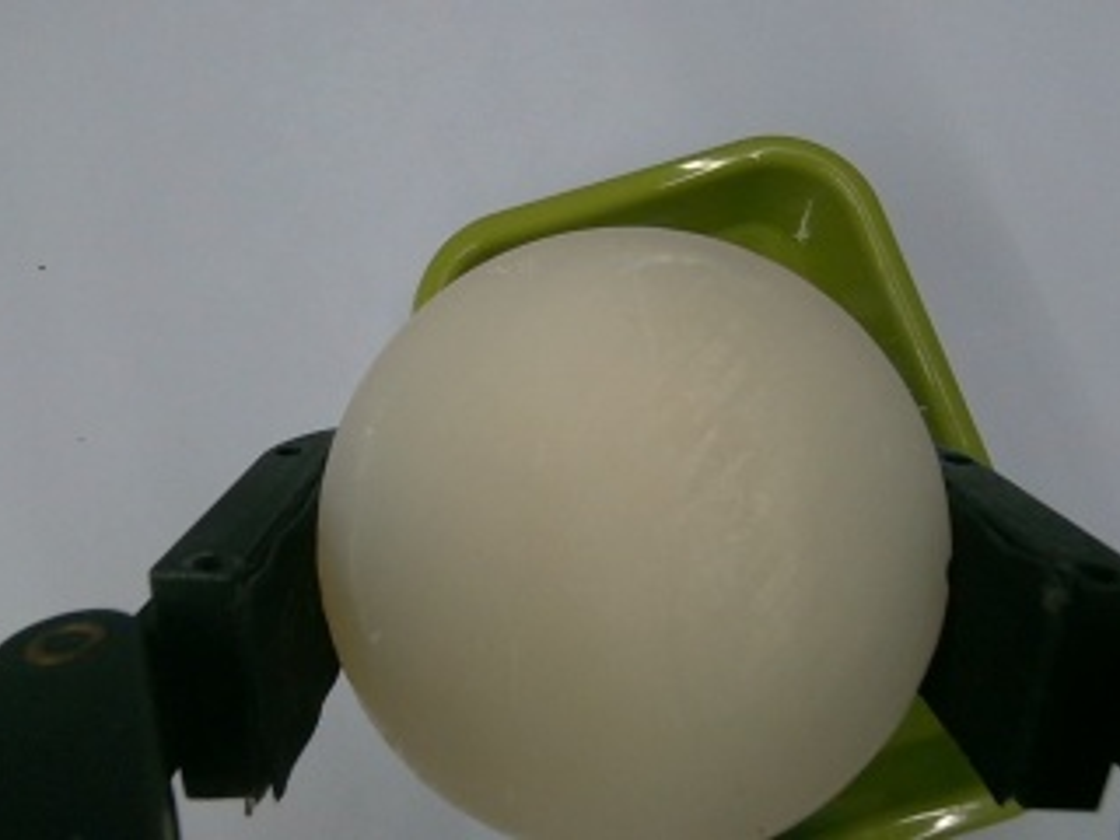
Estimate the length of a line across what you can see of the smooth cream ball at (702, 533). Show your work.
True size ≈ 6.3 cm
Edges: (320, 533), (946, 533)
Size in pixels = 946 − 320 = 626 px
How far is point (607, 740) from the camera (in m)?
0.070
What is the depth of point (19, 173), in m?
0.197
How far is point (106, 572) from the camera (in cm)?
17.5
